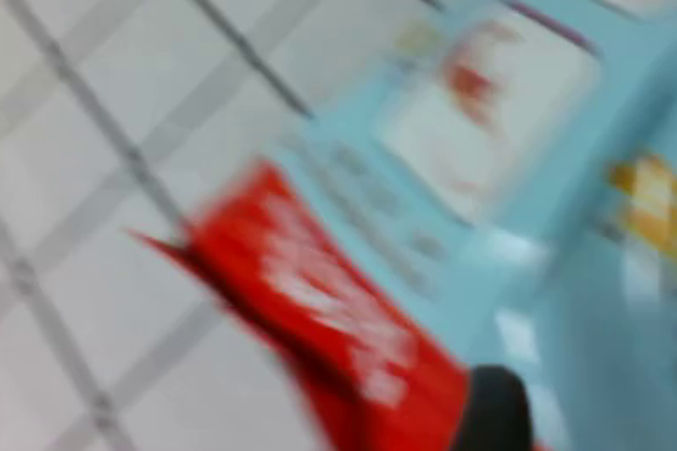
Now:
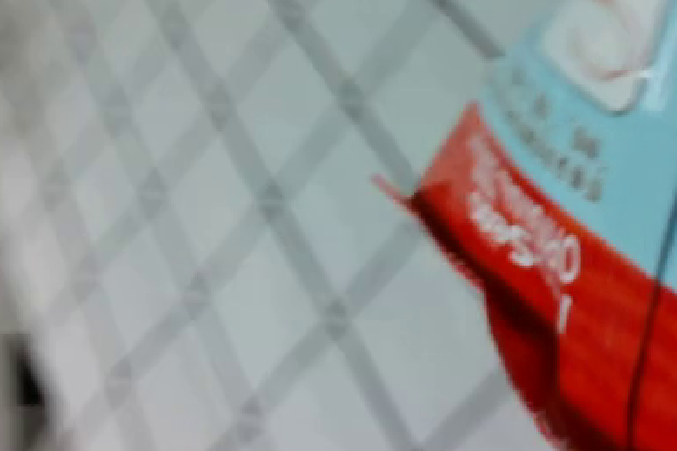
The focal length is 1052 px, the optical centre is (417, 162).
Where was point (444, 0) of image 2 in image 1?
out of view
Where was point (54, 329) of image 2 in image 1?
out of view
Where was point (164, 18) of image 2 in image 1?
out of view
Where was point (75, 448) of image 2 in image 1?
out of view
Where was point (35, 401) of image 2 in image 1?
out of view
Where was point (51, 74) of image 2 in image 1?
out of view
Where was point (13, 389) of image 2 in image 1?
out of view
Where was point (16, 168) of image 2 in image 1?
out of view
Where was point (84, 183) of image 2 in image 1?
out of view
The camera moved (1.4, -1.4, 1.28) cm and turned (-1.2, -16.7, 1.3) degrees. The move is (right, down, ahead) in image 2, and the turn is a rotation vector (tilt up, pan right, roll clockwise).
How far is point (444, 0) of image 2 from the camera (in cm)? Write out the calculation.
In image 1: out of view, so can't triangulate
Depth ≈ 28.6 cm
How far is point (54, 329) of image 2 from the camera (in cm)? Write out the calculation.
In image 1: out of view, so can't triangulate
Depth ≈ 36.1 cm
